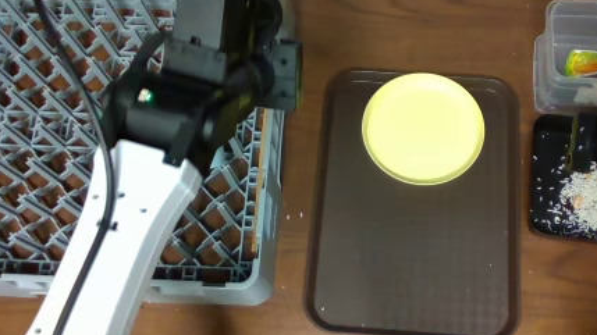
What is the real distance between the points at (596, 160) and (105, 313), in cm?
51.0
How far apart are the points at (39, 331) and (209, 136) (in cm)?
16.6
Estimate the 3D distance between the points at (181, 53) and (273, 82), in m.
0.136
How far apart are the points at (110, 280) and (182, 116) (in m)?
0.119
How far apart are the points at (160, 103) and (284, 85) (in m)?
0.181
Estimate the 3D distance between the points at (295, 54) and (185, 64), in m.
0.133
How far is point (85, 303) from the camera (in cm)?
40.4
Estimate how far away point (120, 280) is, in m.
0.412
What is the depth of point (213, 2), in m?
0.466
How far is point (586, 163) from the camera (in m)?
0.696
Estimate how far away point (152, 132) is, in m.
0.438
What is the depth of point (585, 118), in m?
0.706
